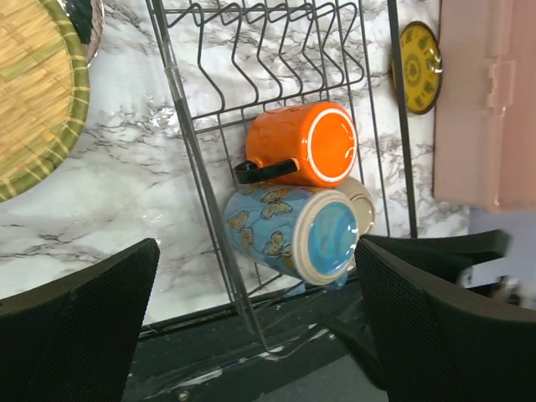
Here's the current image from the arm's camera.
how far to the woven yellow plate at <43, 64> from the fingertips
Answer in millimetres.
I estimate 203mm.
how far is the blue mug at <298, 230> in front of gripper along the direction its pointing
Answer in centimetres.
7.3cm or so.
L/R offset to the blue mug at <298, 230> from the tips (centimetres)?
2.9cm to the right.
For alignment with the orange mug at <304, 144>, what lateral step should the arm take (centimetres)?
It's 3.7cm to the right.
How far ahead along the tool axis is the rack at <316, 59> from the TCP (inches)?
Estimated 13.6in.
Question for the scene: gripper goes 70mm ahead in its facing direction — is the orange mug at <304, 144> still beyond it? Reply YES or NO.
YES.
